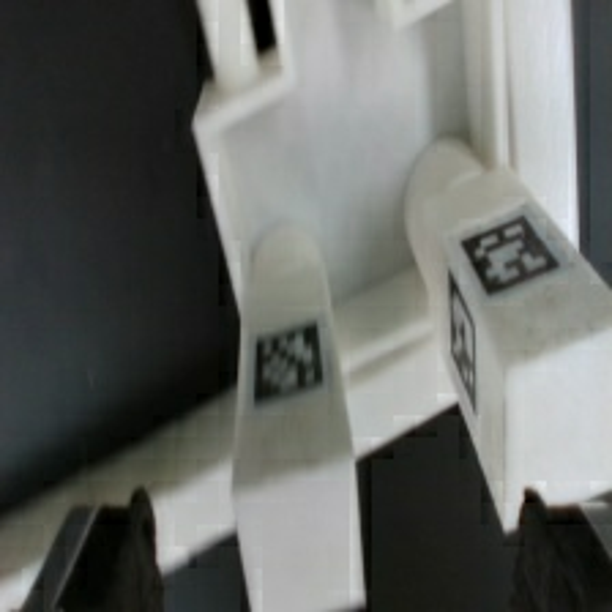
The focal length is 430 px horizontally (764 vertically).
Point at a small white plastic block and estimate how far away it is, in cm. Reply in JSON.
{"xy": [293, 463], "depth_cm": 10.7}
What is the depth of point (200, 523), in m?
0.185
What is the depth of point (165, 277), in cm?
18.5
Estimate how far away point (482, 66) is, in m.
0.154
